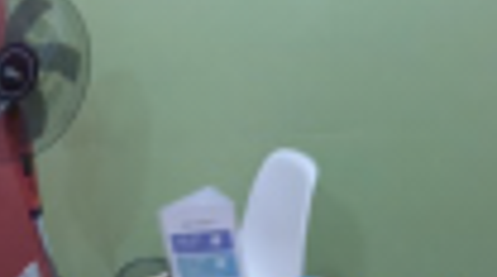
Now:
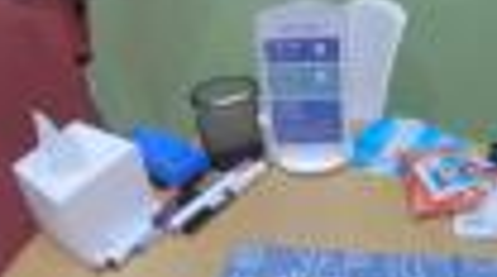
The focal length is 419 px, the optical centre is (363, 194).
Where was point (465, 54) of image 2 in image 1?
[387, 192]
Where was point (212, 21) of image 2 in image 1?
[149, 176]
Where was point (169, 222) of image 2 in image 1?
out of view
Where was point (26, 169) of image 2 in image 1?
out of view
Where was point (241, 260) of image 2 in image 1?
out of view
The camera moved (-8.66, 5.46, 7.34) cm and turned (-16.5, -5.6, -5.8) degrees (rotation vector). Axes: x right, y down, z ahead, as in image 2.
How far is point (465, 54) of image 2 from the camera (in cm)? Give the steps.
Match in image 1: (387, 192)
Lens distortion: too large to triangulate
Estimated depth: about 121.5 cm
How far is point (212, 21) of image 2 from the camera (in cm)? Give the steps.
Match in image 1: (149, 176)
Lens distortion: too large to triangulate
Estimated depth: about 118.7 cm
